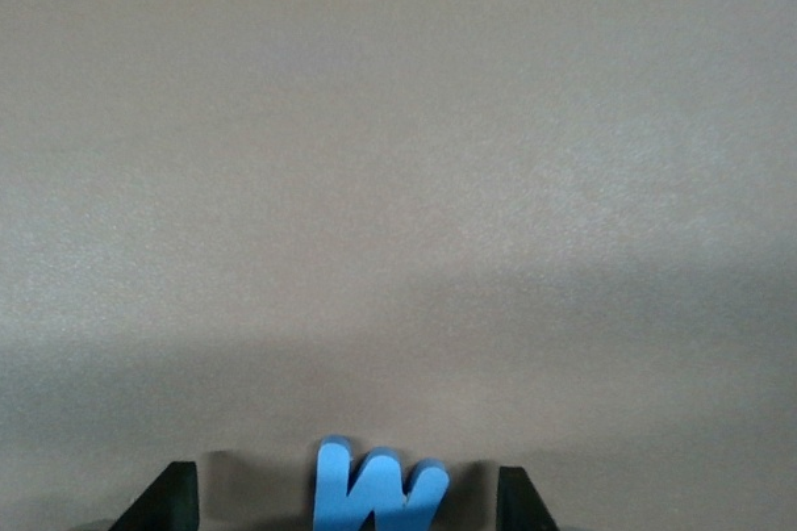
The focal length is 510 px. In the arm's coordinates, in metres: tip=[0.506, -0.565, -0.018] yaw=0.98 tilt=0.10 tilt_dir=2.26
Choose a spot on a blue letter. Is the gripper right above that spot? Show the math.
Blue letter: pixel (404, 517)
Going straight down, the gripper lands at: (348, 491)
Gap right in the picture ≈ 0.017 m
Gap up in the picture ≈ -0.002 m
Picture right, in the arm's axes = (cos(yaw), sin(yaw)) = (cos(0.98), sin(0.98)) = (0.557, 0.830)
Picture up, in the arm's axes = (-sin(yaw), cos(yaw)) = (-0.830, 0.557)
Move = gap right · picture right + gap up · picture up = 0.017 · (0.557, 0.830) + (-0.002) · (-0.830, 0.557) = (0.011, 0.013) m
Target = tip + move = (0.506, -0.565) + (0.011, 0.013) = (0.517, -0.552) m
Distance to move = √(0.011² + 0.013²) = 0.017 m
Lined up (within 0.02 m)? 0.017 < 0.02, so yes
